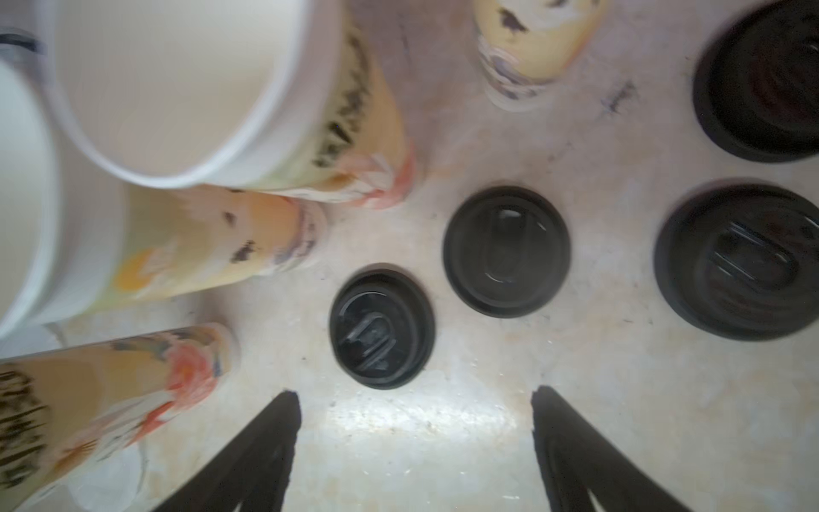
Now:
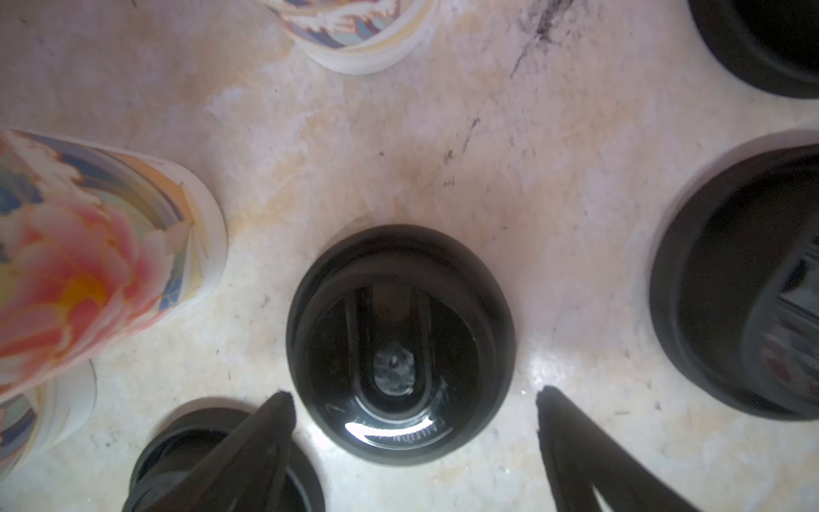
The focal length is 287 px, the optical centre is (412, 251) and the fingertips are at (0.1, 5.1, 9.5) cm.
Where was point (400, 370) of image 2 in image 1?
[506, 259]
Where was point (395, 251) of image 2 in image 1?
[517, 197]
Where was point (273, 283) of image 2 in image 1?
[440, 206]
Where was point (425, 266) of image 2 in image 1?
[533, 205]
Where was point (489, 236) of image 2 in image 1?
[566, 203]
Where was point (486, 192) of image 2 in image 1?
[568, 180]
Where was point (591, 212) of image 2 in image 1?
[625, 201]
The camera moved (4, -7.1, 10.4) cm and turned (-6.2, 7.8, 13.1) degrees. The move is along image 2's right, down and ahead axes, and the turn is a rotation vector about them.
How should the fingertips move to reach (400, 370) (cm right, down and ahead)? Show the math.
Same point in image 1: (506, 259)
Lens distortion: small
Without the rotation = (506, 259) rotated by (6.2, -7.8, -13.1) degrees = (461, 212)
Disparity in y = 212 - 370 = -158 px
Pixels from centre = 212 - 251 = -39 px
Depth = (focal length * move down - pixels from centre * move ahead) / disparity = (287 * (-7.1) - (-39) * 10.4) / (-158) = (-2037.7 - (-405.6)) / (-158) = -1632.1 / (-158) = 10.3 cm
Right of the camera: about -0.4 cm
Down from the camera: about 4.0 cm
From the fingertips = (right, down, depth) - fingertips = (-0.4, 4.0, 10.3) - (0.1, 5.1, 9.5) = (-0.5, -1.1, 0.8) cm
Between the fingers? maybe
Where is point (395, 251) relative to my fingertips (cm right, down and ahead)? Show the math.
Same point in image 1: (517, 197)
Lens distortion: small, but non-square pixels can throw off triangulation
Estimated depth: about 10.3 cm
Right of the camera = (x - centre x) * depth / focal length = (395 - 412) * 10.3 / 287 = -0.6 cm
Down from the camera = (y - centre y) * depth / focal length = (251 - 251) * 10.3 / 287 = 0.0 cm
From the fingertips = (right, down, depth) - fingertips = (-0.6, 0.0, 10.3) - (0.1, 5.1, 9.5) = (-0.7, -5.1, 0.8) cm
Between the fingers? no
